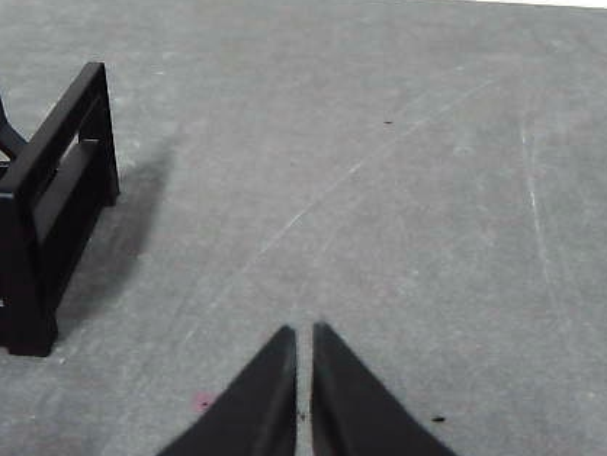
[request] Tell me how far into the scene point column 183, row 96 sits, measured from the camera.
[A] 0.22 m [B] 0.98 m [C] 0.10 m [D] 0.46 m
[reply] D
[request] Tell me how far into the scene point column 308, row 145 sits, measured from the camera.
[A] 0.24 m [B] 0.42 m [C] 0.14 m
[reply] B
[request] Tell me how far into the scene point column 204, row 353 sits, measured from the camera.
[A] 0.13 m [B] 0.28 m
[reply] B
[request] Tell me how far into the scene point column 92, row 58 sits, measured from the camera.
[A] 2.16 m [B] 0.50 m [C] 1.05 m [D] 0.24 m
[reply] B
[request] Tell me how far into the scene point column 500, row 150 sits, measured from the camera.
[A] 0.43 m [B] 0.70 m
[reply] A
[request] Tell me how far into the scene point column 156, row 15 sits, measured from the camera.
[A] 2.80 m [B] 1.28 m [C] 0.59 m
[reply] C
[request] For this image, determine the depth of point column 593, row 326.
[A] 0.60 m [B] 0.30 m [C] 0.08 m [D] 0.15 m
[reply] B
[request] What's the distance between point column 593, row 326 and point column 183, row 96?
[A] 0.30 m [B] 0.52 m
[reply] A
